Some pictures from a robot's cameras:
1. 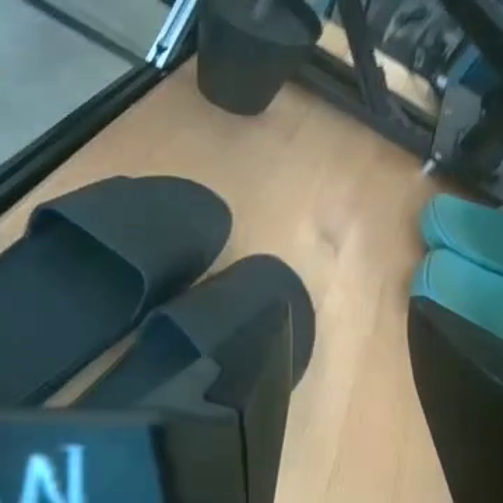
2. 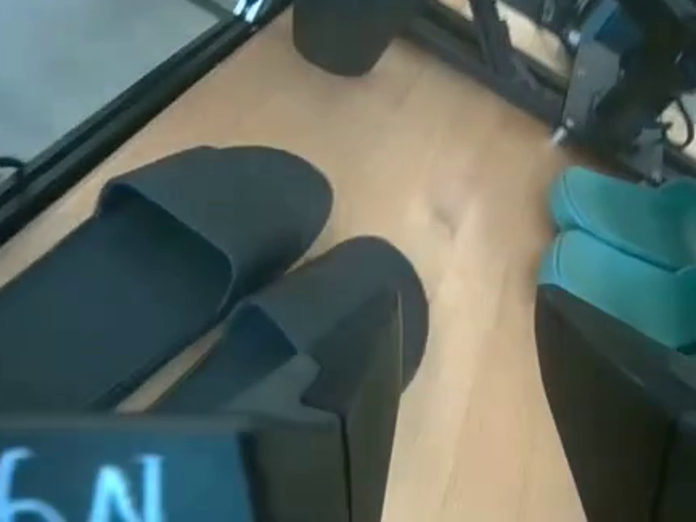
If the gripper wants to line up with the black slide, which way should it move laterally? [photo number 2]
left
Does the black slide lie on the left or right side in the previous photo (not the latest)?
left
